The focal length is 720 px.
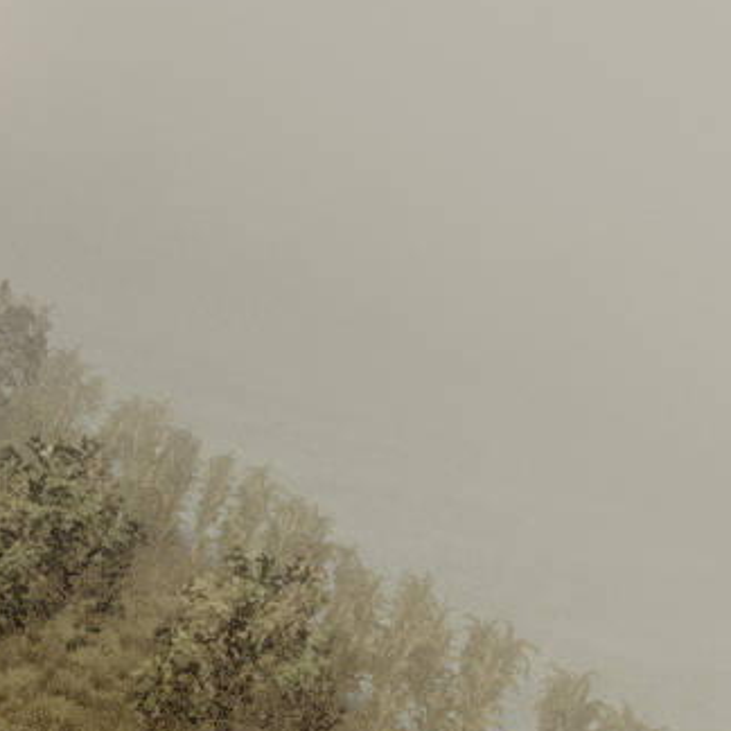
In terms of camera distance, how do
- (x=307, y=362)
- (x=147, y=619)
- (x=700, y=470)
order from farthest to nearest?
(x=700, y=470) > (x=307, y=362) > (x=147, y=619)

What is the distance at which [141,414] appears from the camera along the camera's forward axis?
764 inches

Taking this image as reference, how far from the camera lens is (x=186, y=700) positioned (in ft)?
31.1

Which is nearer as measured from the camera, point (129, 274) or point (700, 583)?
point (700, 583)

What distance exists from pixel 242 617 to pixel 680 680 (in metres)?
14.9

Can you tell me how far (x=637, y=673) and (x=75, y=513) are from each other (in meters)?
15.5

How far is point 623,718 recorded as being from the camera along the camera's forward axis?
13.7 meters

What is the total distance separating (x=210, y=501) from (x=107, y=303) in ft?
104

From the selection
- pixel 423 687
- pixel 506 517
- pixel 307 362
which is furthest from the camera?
pixel 307 362

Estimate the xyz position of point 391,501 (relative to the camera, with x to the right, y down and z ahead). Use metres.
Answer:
(0.76, 4.85, 25.62)

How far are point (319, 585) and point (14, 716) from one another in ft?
14.7

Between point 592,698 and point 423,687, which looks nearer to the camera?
point 423,687

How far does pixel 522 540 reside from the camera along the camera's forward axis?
27.2 meters

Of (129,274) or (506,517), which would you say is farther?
(129,274)
